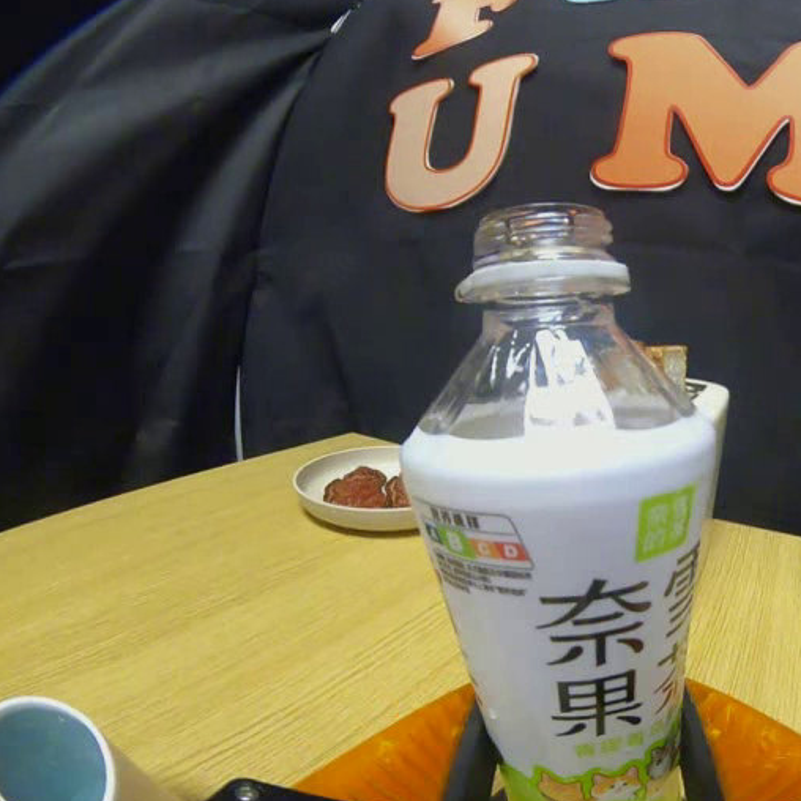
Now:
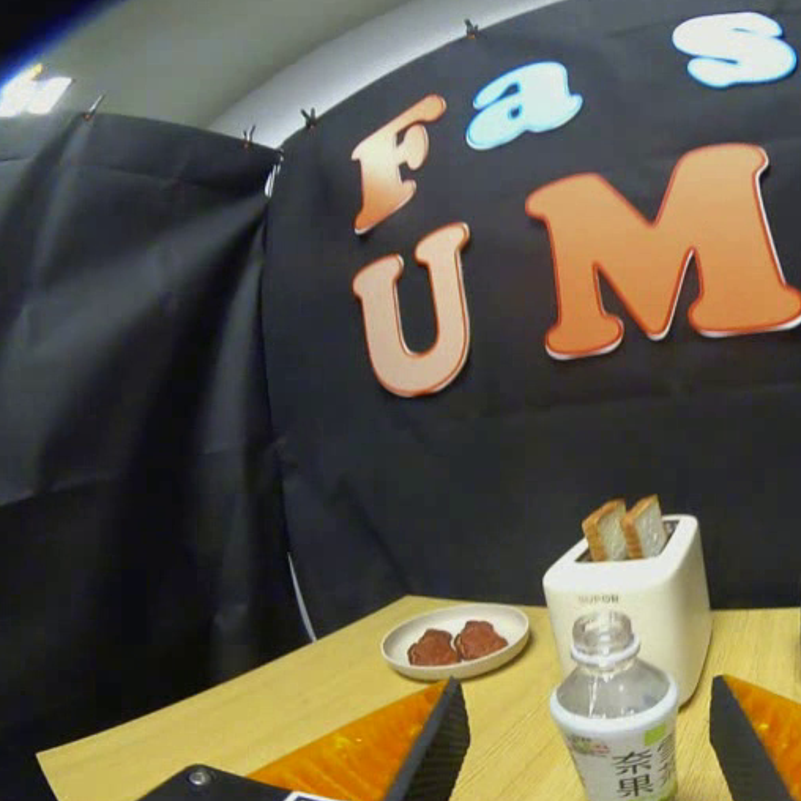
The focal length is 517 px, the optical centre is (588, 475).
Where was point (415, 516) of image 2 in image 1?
[381, 351]
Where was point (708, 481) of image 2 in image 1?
[746, 359]
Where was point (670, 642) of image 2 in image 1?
hidden
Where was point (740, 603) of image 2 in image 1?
[745, 516]
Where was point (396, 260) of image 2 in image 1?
[446, 83]
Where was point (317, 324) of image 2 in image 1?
[343, 148]
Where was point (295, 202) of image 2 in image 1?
[358, 38]
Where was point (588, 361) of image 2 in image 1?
[638, 197]
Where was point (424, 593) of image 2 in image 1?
[371, 433]
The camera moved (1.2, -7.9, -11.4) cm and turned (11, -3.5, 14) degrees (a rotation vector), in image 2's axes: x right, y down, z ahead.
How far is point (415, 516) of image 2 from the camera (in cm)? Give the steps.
Same point in image 1: (381, 351)
Lens distortion: too large to triangulate
Depth by eye ≈ 85.8 cm
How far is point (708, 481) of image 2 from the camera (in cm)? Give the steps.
Same point in image 1: (746, 359)
Lens distortion: too large to triangulate
Depth by eye ≈ 60.8 cm
